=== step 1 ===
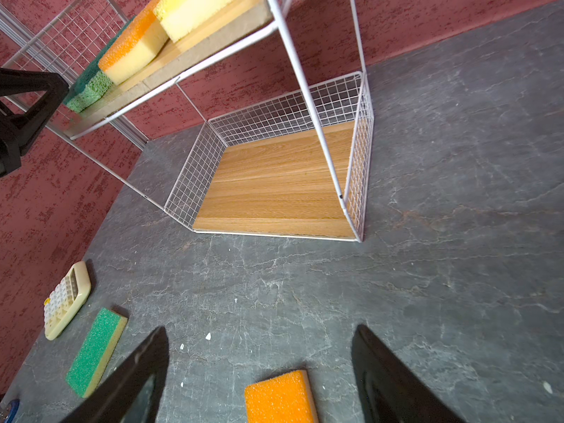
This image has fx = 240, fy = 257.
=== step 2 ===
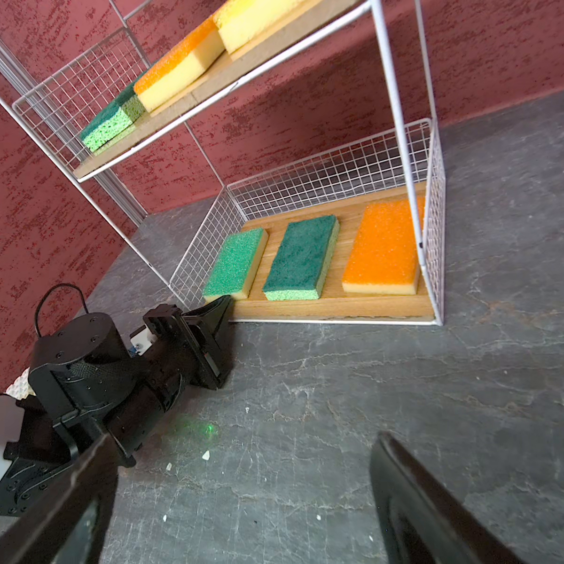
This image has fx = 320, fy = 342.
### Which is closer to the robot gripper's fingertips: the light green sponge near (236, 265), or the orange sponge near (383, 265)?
the orange sponge

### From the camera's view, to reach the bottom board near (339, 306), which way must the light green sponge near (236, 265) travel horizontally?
right

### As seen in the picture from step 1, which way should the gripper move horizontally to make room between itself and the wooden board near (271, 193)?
left

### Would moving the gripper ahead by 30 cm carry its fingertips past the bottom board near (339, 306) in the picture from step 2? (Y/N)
Y

